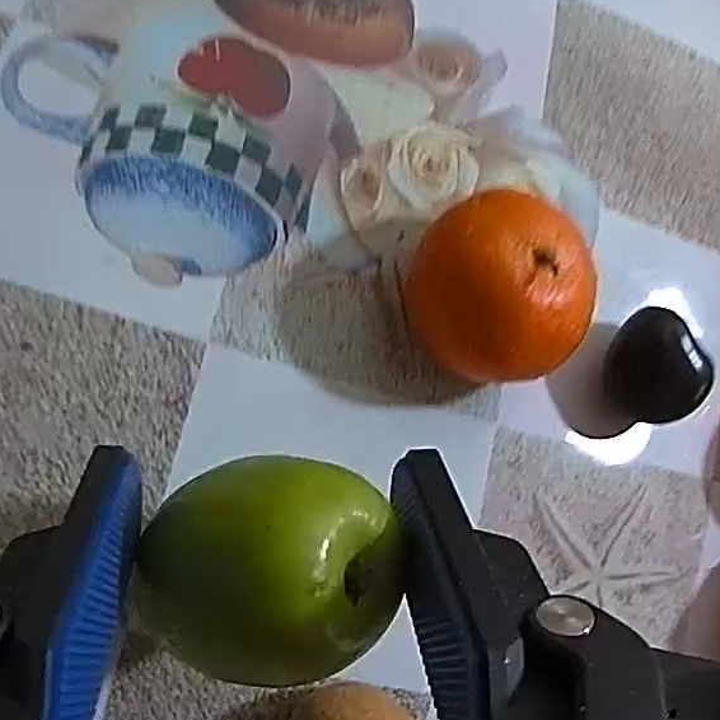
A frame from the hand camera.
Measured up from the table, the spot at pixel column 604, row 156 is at 0.0 cm.
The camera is 15.8 cm above the table.
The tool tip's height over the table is 2.4 cm.
